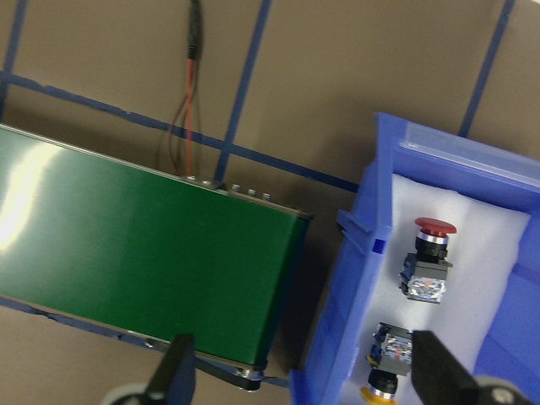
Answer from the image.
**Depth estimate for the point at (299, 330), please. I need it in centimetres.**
about 44.5cm

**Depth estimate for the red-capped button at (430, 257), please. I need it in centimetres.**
about 37.9cm

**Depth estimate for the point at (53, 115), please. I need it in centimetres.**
about 41.0cm

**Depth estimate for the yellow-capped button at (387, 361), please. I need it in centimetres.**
about 38.8cm

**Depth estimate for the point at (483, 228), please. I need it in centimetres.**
about 40.5cm

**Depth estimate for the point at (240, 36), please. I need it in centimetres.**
about 40.3cm

